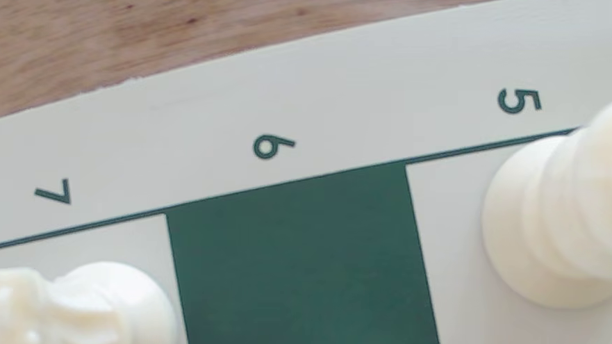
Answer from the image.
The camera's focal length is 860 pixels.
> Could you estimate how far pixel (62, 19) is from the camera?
139 millimeters
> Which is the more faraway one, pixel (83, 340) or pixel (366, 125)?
pixel (366, 125)
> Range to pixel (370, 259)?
126 millimeters
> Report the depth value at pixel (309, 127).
130 millimeters
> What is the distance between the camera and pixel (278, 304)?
127 millimeters
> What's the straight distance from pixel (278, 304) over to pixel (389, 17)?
47 millimeters
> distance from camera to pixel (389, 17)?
132 millimeters
